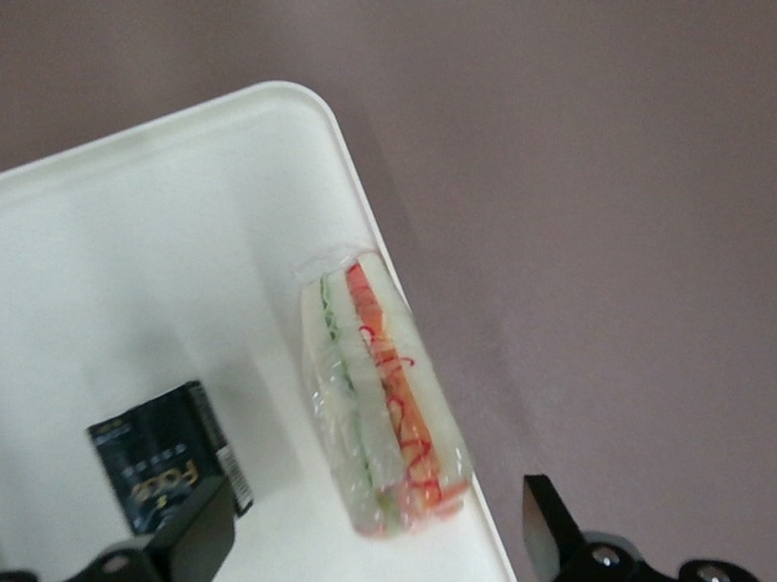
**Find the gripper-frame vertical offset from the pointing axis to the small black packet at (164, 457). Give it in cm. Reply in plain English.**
The up/down offset of the small black packet at (164, 457) from the tool axis, in the tool frame, is 3.2 cm down.

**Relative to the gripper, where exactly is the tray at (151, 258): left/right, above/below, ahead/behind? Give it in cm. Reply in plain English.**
Getting the fingertips onto the tray at (151, 258) requires moving 14.0 cm left, 6.6 cm up and 13.6 cm forward.

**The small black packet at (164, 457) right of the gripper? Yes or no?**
No

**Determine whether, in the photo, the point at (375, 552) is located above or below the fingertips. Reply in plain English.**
The point at (375, 552) appears below the fingertips in the photo.

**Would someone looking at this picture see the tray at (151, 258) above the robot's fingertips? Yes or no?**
Yes.

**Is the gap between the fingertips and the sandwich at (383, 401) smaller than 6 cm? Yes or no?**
No

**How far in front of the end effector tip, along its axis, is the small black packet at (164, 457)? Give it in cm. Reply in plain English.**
Ignoring sideways offset, the small black packet at (164, 457) is ahead of the fingertips along the gripper's pointing direction by 8.8 cm.

